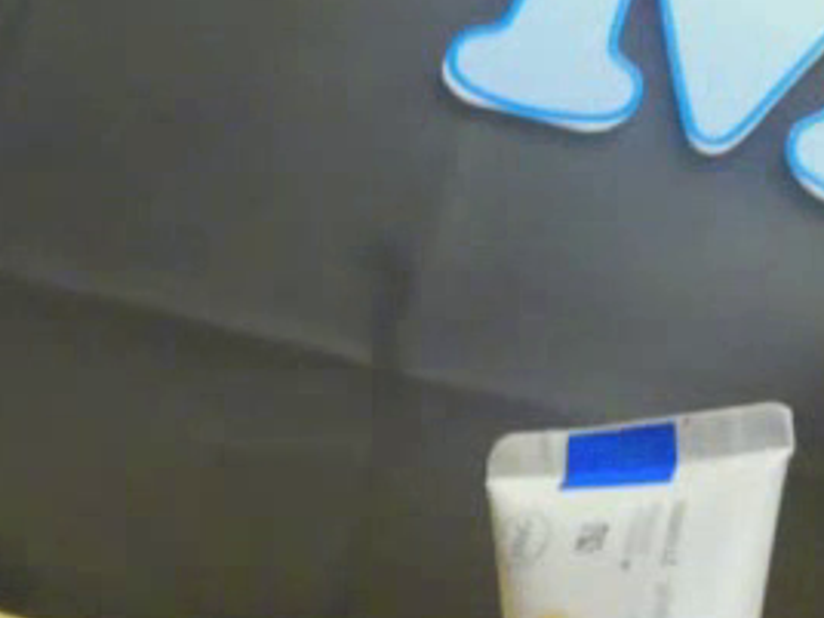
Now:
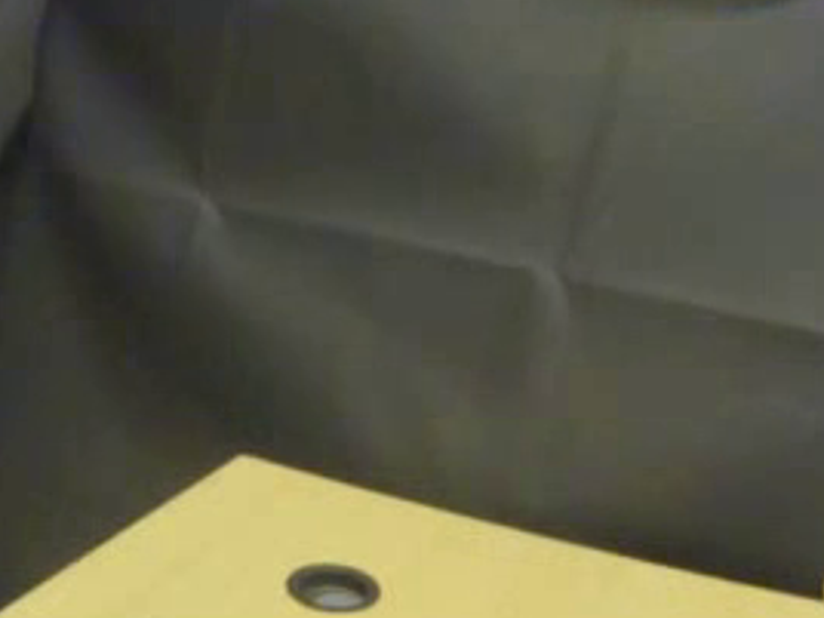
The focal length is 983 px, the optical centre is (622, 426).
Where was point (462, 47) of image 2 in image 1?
out of view
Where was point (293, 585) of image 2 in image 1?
out of view
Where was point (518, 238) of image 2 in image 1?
out of view
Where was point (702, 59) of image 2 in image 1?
out of view
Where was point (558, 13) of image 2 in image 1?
out of view
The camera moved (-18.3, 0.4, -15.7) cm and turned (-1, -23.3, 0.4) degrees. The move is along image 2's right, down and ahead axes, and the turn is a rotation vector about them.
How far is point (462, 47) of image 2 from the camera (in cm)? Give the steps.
Match in image 1: out of view, so can't triangulate
Estimated depth ≈ 85.7 cm
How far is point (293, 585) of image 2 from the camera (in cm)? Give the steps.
Match in image 1: out of view, so can't triangulate
Estimated depth ≈ 63.0 cm
